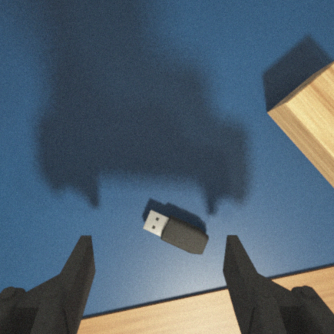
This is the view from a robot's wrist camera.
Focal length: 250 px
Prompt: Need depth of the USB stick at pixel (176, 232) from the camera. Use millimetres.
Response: Looks like 149 mm.

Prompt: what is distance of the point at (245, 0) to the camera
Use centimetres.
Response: Its depth is about 15.5 cm.

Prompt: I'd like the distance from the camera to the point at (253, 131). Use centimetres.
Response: Approximately 15.6 cm.

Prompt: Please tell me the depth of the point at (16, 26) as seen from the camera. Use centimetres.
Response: Estimated at 16.0 cm.

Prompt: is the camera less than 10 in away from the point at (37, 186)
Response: Yes

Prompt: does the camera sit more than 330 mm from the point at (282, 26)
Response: No

